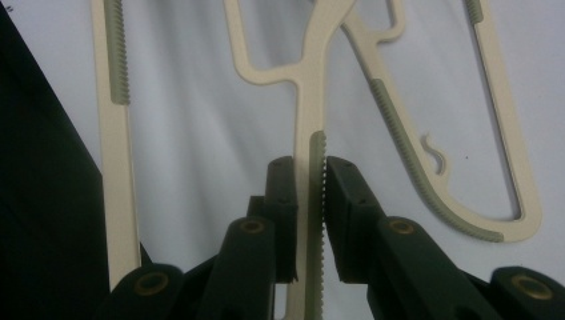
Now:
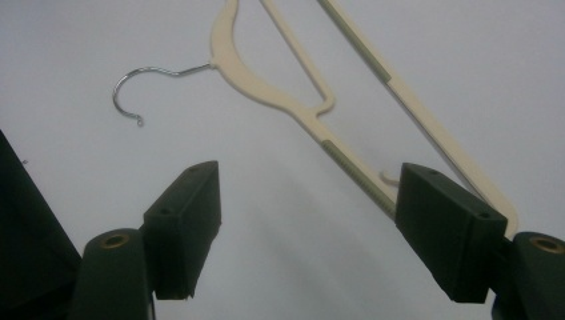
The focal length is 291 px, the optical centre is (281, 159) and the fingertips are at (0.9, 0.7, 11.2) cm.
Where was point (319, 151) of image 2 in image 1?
[367, 89]
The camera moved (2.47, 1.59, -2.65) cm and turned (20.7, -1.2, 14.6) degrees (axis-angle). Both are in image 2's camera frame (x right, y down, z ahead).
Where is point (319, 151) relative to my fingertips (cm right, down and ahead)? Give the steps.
Match in image 1: (367, 89)
Lens distortion: small
With the camera's turn undone = (367, 89) rotated by (-20.7, 1.2, -14.6) degrees = (364, 175)
Shift in x = 364 - 319 = 45 px
Pixels from centre = 364 - 281 = 83 px
Depth = (focal length * move right - pixels from centre * move ahead) / shift = (291 * 2.47 - 83 * (-2.65)) / 45 = (718.77 - (-219.95)) / 45 = 938.72 / 45 = 20.9 cm
Right of the camera = (x - centre x) * depth / focal length = (319 - 281) * 20.9 / 291 = 2.7 cm
Down from the camera = (y - centre y) * depth / focal length = (151 - 159) * 20.9 / 291 = -0.6 cm
From the fingertips = (right, down, depth) - fingertips = (2.7, -0.6, 20.9) - (0.9, 0.7, 11.2) = (1.8, -1.3, 9.7) cm
Would closing now pinch that exact spot? no
